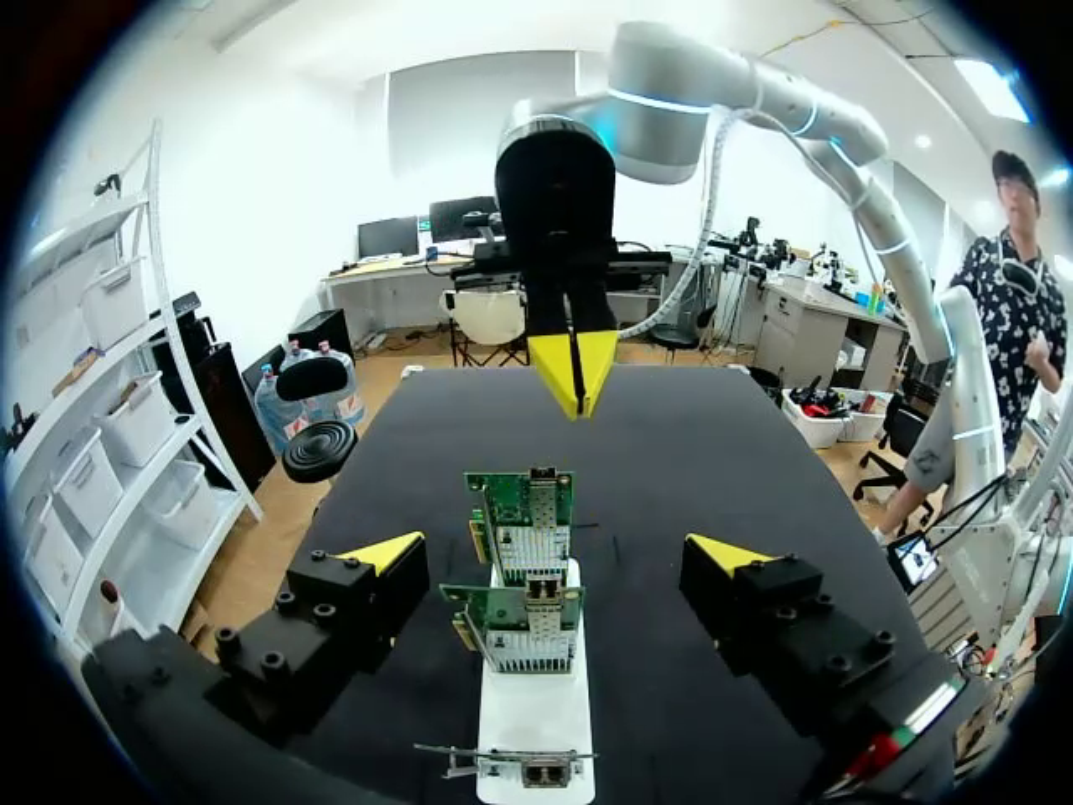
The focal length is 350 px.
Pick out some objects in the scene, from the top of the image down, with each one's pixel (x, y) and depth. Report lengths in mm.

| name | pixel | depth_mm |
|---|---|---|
| black monitor | [445, 217] | 2431 |
| black monitor | [391, 235] | 2578 |
| white chair | [495, 319] | 1753 |
| black round stool | [671, 337] | 1917 |
| clear water bottle | [346, 405] | 1702 |
| clear water bottle | [280, 420] | 1461 |
| white storage bin | [819, 433] | 1490 |
| black office chair | [316, 453] | 1019 |
| black round stool | [316, 453] | 1019 |

